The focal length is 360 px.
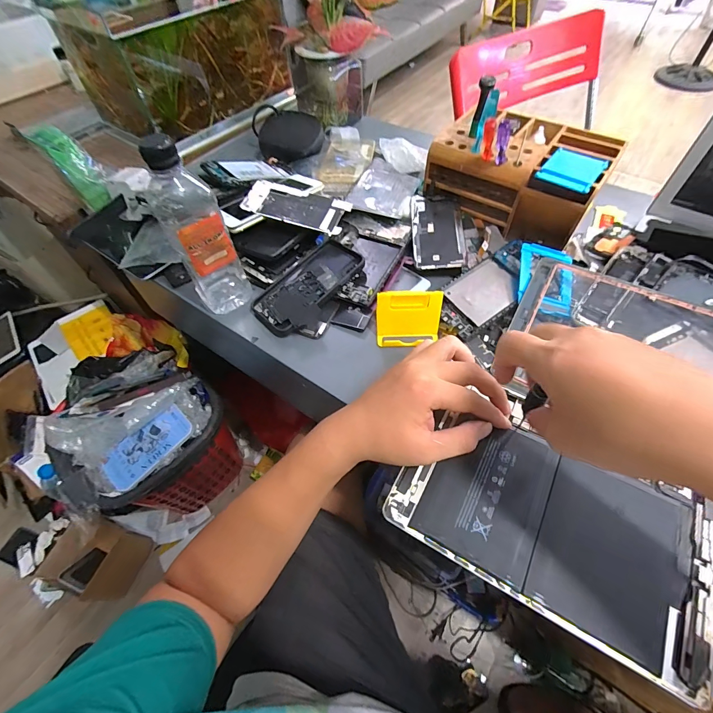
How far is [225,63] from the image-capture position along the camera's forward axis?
2.205 ft

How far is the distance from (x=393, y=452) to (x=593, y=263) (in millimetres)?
379

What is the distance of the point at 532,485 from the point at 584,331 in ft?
0.494

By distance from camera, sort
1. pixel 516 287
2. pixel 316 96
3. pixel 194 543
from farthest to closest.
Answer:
1. pixel 316 96
2. pixel 516 287
3. pixel 194 543

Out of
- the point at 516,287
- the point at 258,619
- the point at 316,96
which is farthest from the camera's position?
the point at 316,96

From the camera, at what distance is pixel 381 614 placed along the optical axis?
488mm

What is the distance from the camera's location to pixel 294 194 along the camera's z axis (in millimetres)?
496

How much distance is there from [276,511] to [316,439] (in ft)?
0.252

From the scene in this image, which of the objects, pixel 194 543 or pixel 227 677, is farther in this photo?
pixel 227 677

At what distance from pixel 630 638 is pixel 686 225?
1.667 ft

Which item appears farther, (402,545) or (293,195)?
(402,545)

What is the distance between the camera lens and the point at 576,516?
0.967 feet

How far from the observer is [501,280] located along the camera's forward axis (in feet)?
1.437

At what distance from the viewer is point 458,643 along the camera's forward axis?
69.4cm

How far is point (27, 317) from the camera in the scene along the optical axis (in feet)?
3.937

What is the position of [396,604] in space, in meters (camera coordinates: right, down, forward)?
(0.098, 0.604, 0.873)

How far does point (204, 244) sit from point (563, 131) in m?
0.470

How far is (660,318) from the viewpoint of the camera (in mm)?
389

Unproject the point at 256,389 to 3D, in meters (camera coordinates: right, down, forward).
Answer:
(-0.260, 0.086, 0.935)

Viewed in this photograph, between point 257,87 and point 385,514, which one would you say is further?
point 257,87

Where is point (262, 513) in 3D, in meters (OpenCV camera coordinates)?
(-0.088, 0.148, 0.337)

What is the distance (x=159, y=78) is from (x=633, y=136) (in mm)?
2438

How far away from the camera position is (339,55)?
0.599 meters
